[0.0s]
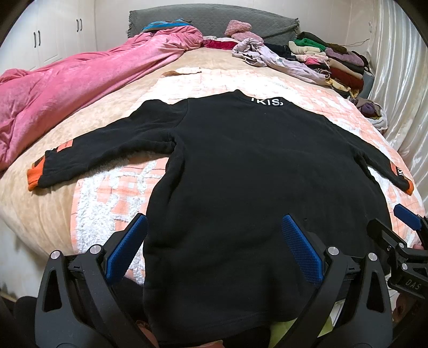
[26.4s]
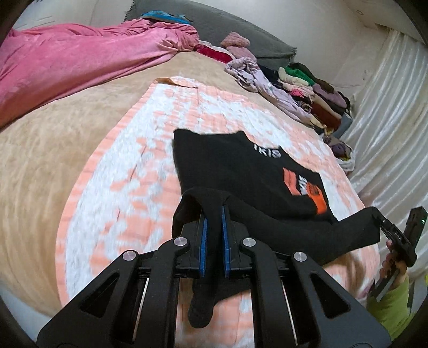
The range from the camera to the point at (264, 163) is 33.1 cm.
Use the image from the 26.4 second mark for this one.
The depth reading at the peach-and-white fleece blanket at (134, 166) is 22.1 cm.
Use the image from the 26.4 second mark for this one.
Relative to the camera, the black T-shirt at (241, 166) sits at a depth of 27.8 cm.
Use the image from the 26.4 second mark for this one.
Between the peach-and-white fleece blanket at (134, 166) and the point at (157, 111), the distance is 16.9 cm.
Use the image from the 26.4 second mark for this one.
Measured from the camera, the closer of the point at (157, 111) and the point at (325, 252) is the point at (325, 252).
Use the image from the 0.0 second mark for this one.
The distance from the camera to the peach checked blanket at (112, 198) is 18.3 cm.
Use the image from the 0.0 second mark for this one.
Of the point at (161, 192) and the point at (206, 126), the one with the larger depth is the point at (206, 126).
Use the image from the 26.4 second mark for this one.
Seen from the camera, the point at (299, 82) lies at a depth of 145.4 cm.
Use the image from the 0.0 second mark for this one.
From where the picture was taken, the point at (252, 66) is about 78.8 cm away.
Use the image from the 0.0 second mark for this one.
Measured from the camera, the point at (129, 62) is 49.9 cm away.
